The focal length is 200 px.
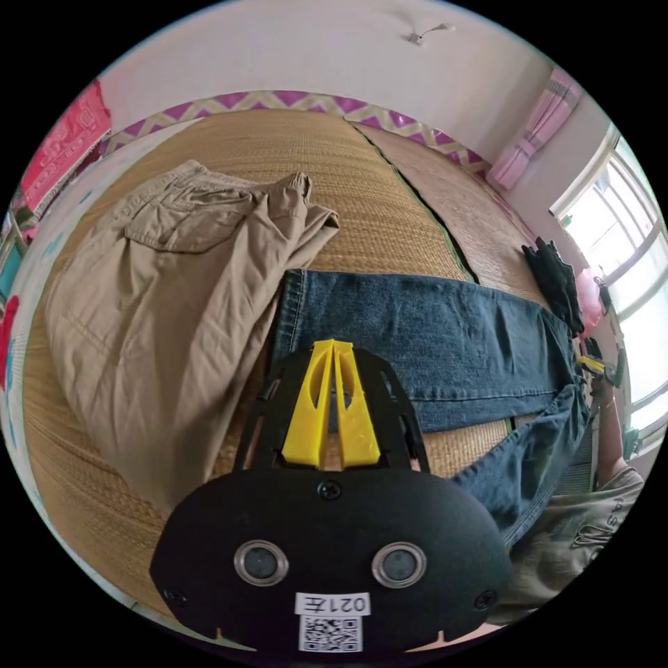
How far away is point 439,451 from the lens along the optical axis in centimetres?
30.2

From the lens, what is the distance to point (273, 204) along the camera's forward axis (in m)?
0.380

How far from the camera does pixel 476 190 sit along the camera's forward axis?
4.224ft

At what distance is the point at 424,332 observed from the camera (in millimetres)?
375

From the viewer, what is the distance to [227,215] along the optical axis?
364mm

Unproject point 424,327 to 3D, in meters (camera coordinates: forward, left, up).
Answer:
(0.380, -0.180, 0.027)

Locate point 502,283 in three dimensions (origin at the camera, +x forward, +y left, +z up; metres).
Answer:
(0.607, -0.677, 0.232)

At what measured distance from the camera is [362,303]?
362 mm

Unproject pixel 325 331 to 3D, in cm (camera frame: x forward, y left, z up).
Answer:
(32.6, 1.9, 1.5)

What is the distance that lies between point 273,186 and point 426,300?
19.81 inches

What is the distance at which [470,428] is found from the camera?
328 mm

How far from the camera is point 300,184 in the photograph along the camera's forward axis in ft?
1.389

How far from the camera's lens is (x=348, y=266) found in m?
0.419
